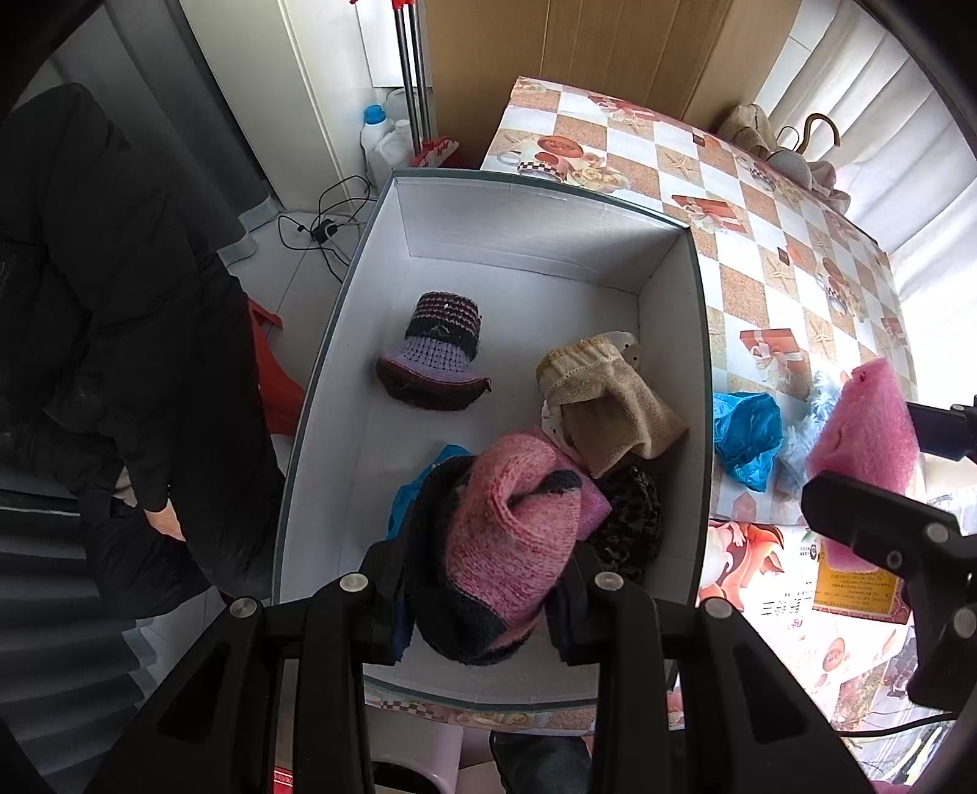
- Splitting the picture with one vertical line so the beige sock at pixel <611, 404> and the striped knitted bootie at pixel <437, 352> land on different sides, which side gets the striped knitted bootie at pixel <437, 352>: left or right?
= left
- Turn the picture a full 360 degrees. Is the beige sock at pixel <611, 404> now to the right or left of the striped knitted bootie at pixel <437, 352>?
= right
